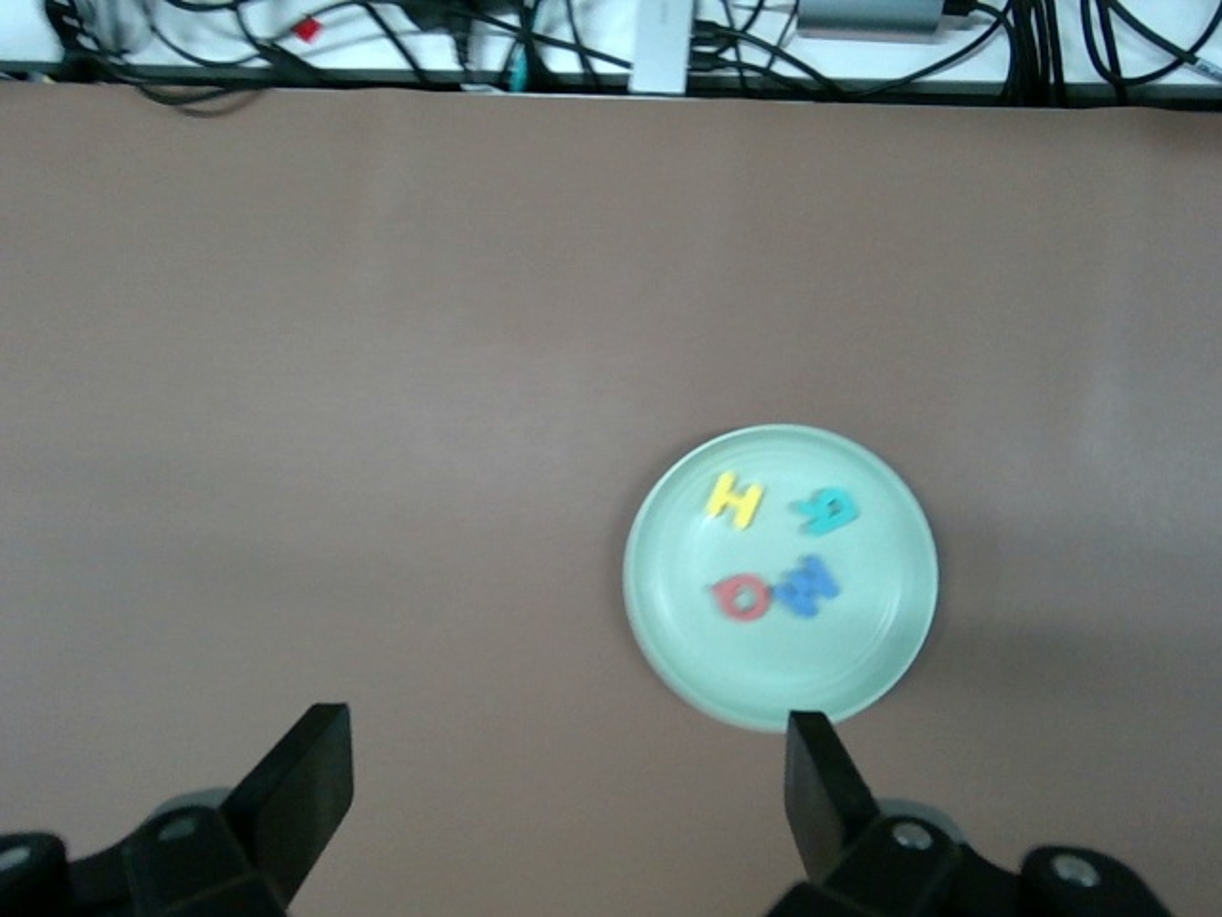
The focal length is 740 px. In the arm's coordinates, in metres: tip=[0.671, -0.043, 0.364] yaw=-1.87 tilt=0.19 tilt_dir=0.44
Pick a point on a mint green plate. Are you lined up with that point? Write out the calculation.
Mint green plate: pixel (804, 635)
Going straight down, the gripper lands at: (668, 582)
Gap right in the image ≈ 0.091 m
Gap up in the image ≈ -0.037 m
Image right, in the arm's axes = (cos(yaw), sin(yaw)) = (cos(-1.87), sin(-1.87)) = (-0.295, -0.956)
Image up, in the arm's axes = (-sin(yaw), cos(yaw)) = (0.956, -0.295)
Move = gap right × image right + gap up × image up = 0.091 × (-0.295, -0.956) + (-0.037) × (0.956, -0.295) = (-0.062, -0.076) m
New position = tip + move = (0.671, -0.043) + (-0.062, -0.076) = (0.609, -0.119) m
Length of the move = √((-0.062)² + (-0.076)²) = 0.098 m
Lined up (within 0.02 m)? 0.098 ≥ 0.02, so no
